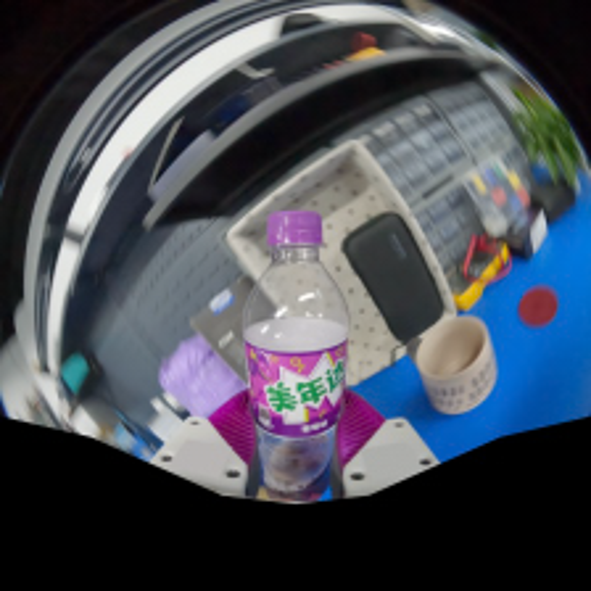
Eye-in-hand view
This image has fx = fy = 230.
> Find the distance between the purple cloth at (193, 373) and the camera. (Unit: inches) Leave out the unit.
17.3
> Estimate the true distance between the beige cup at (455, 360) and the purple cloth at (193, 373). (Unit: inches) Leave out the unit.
18.9
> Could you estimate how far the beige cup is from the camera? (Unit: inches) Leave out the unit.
9.9
